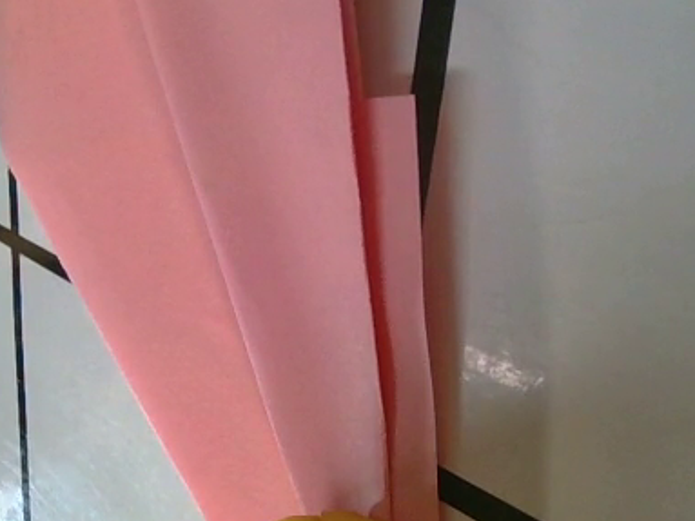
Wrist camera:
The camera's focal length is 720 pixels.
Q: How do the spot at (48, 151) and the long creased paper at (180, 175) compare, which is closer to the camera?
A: I'd say the long creased paper at (180, 175).
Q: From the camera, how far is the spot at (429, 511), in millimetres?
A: I'd say 82 mm.
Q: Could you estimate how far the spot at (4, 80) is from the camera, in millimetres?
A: Its depth is about 133 mm.
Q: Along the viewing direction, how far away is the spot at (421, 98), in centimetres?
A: The camera is 7.5 cm from the spot at (421, 98).
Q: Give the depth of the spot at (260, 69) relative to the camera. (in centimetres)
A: About 8.6 cm.
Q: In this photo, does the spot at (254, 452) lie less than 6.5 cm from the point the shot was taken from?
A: Nope.
